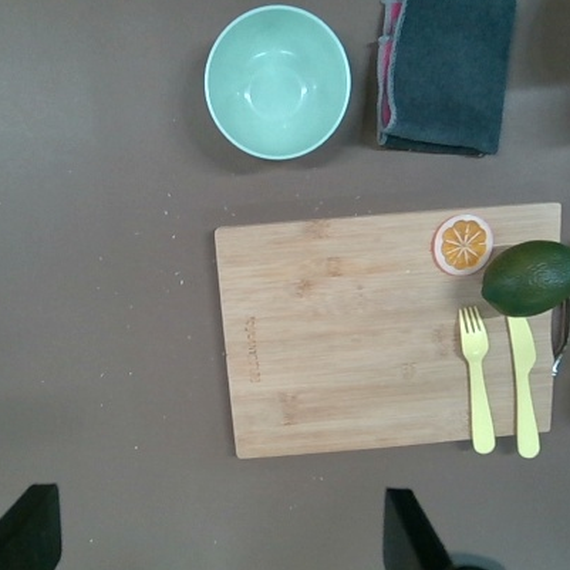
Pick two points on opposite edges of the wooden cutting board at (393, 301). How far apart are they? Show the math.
True span ≈ 23.8 cm
Opposite edges: (387, 215), (405, 443)
Span in the image = √((405 − 387)² + (443 − 215)²) = 229 px
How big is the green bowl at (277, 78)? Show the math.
True span ≈ 12.1 cm
Opposite edges: (224, 135), (330, 29)
Span in the image = √((330 − 224)² + (135 − 29)²) = 150 px
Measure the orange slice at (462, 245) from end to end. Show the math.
True span ≈ 5.7 cm
Opposite edges: (462, 215), (462, 275)
Span in the image = 275 − 215 = 60 px
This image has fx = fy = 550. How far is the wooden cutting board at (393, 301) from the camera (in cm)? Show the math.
Depth = focal length × true span / span in the image = 550 × 23.8 / 229 = 57.2 cm
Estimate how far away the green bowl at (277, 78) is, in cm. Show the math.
Depth = focal length × true span / span in the image = 550 × 12.1 / 150 = 44.4 cm
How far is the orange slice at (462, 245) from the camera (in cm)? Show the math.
Depth = focal length × true span / span in the image = 550 × 5.7 / 60 = 52.2 cm
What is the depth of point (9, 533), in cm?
12.2
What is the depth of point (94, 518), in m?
0.598
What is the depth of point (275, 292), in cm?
53.2
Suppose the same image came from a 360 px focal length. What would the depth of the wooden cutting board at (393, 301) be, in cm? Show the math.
Depth = focal length × true span / span in the image = 360 × 23.8 / 229 = 37.4 cm
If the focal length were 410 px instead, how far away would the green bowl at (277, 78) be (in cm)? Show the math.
Depth = focal length × true span / span in the image = 410 × 12.1 / 150 = 33.1 cm
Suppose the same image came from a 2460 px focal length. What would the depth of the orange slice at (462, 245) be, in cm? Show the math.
Depth = focal length × true span / span in the image = 2460 × 5.7 / 60 = 233.7 cm
